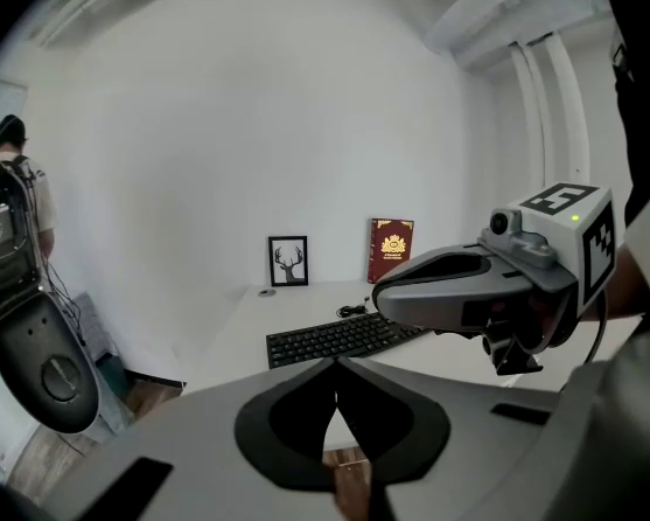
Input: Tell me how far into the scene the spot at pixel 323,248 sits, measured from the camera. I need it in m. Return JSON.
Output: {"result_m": 0.723}
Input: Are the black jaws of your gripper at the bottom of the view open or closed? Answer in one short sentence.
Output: My gripper looks closed, with the tips of its jaws together.
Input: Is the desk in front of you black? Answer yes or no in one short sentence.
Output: No, the desk is white.
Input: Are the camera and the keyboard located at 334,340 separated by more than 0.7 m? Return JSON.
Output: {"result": false}
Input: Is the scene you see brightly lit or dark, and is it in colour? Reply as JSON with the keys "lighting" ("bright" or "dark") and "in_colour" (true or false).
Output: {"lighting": "bright", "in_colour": true}
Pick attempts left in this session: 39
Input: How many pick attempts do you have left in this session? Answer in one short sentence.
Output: I have 39 pick attempts left in this session.
